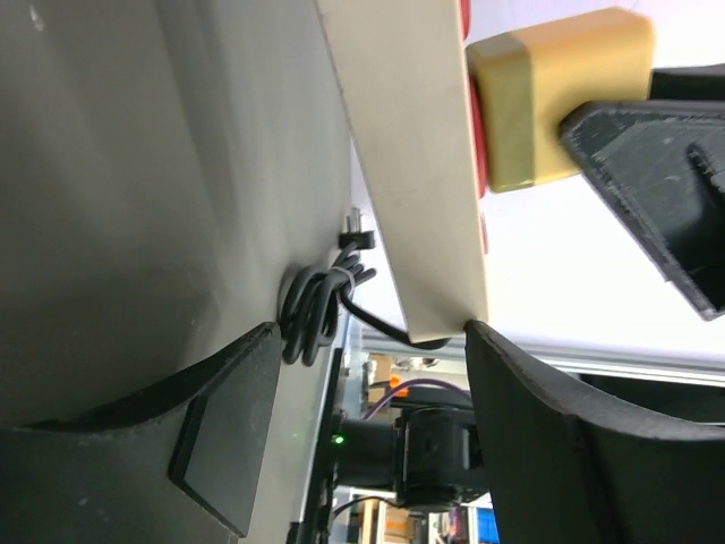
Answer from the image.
Estimate the distance from the camera to the point at column 514, row 81. No need to be exact. Write numbers in words.
Four inches.

Estimate the camera's range to the point at column 227, row 482. No need to be exact. Write numbers in words.
Four inches.

When you look at this picture and think about how far things are from the camera, which would you say is nearer, the point at column 233, row 459 or the point at column 375, row 278?
The point at column 233, row 459.

Going by depth from the camera, is the point at column 219, row 178 the nearer one relative to the point at column 318, row 468?
Yes.

For this image, determine the depth of the point at column 213, row 261. No need to be exact. Write numbers in words.
Six inches.

The point at column 233, row 459 is how far from the point at column 219, row 178? No need to be exact. Write numbers in words.
Three inches.

